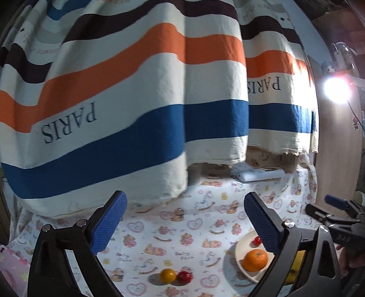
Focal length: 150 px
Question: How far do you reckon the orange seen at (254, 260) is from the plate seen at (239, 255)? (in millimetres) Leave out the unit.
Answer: 44

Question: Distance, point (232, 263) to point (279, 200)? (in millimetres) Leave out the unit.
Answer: 243

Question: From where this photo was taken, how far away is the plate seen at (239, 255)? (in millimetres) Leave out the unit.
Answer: 213

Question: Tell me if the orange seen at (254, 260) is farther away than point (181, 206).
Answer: No

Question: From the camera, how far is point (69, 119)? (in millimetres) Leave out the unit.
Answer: 194

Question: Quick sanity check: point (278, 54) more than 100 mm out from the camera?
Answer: Yes

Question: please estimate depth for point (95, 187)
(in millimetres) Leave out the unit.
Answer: 196

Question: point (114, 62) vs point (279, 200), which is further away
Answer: point (279, 200)

